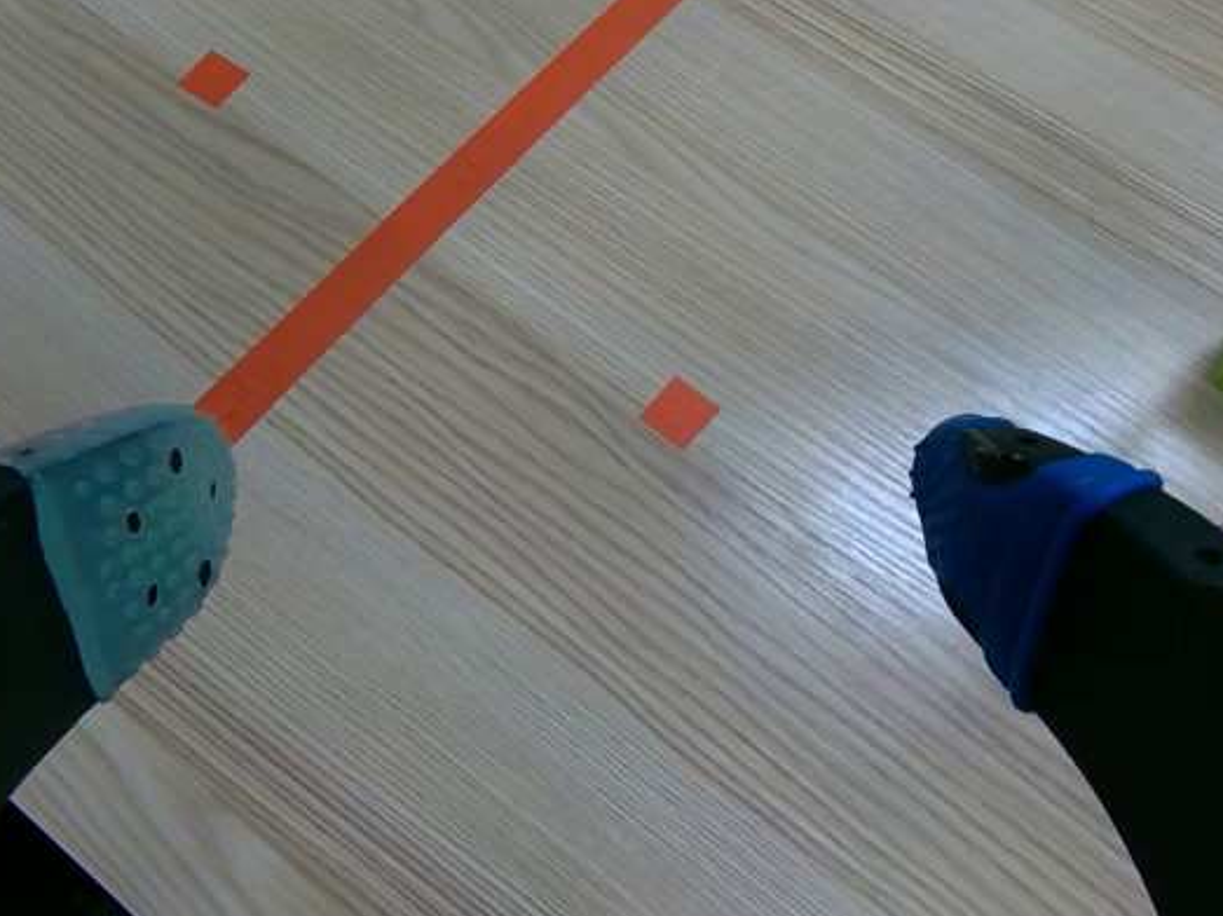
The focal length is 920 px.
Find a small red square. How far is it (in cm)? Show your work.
Pixel: (678, 415)
Endpoints: (660, 435), (696, 392)
Apparent size = sqrt((696 - 660)^2 + (435 - 392)^2) = 56 px
True size ≈ 2.0 cm
Distance from the camera = focal length * true size / apparent size = 920 * 2.0 / 56 = 32.9 cm
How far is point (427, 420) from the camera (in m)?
0.307
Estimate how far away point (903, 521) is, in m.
0.310
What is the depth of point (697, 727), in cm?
27.9
